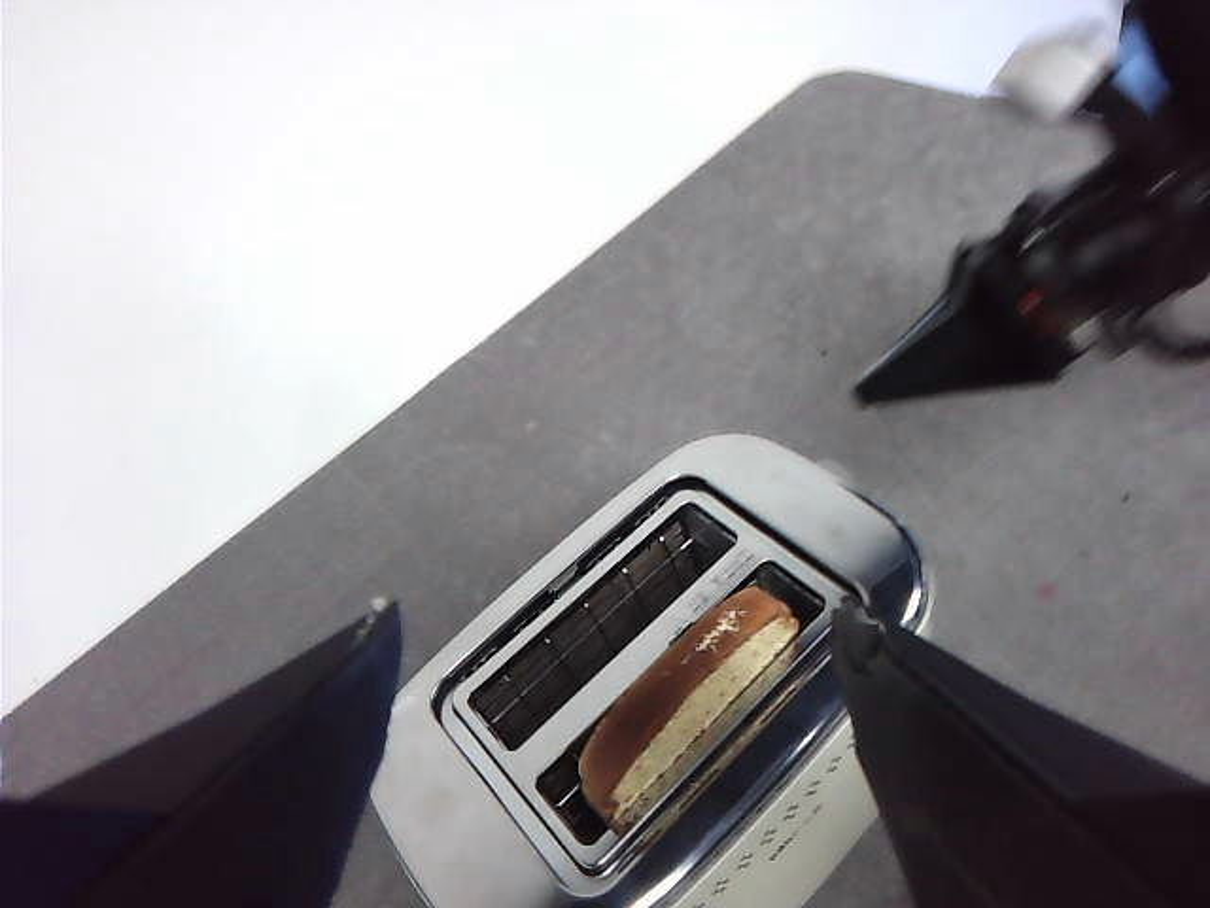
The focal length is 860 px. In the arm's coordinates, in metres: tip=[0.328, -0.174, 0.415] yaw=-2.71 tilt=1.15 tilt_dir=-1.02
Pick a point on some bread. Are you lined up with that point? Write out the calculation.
Bread: at (653, 733)
Going straight down, the gripper lands: below the image
Offset right in the image ≈ -0.036 m
Offset up in the image ≈ 0.073 m
Image right, in the arm's axes = (cos(yaw), sin(yaw)) = (cos(-2.71), sin(-2.71)) = (-0.908, -0.418)
Image up, in the arm's axes = (-sin(yaw), cos(yaw)) = (0.418, -0.908)
Move = offset right × image right + offset up × image up = -0.036 × (-0.908, -0.418) + 0.073 × (0.418, -0.908) = (0.063, -0.051) m
Goal = tip + move = (0.328, -0.174) + (0.063, -0.051) = (0.391, -0.225) m
Distance to move = √(0.063² + (-0.051)²) = 0.081 m
Lined up (within 0.02 m)? 0.081 ≥ 0.02, so no
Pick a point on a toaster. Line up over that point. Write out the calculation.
Toaster: at (488, 821)
Going straight down, the gripper lands: below the image
Offset right in the image ≈ -0.113 m
Offset up in the image ≈ 0.064 m
Image right, in the arm's axes = (cos(yaw), sin(yaw)) = (cos(-2.71), sin(-2.71)) = (-0.908, -0.418)
Image up, in the arm's axes = (-sin(yaw), cos(yaw)) = (0.418, -0.908)
Move = offset right × image right + offset up × image up = -0.113 × (-0.908, -0.418) + 0.064 × (0.418, -0.908) = (0.129, -0.011) m
Goal = tip + move = (0.328, -0.174) + (0.129, -0.011) = (0.457, -0.185) m
Distance to move = √(0.129² + (-0.011)²) = 0.129 m
Lined up before moving (within 0.02 m)? 0.129 ≥ 0.02, so no
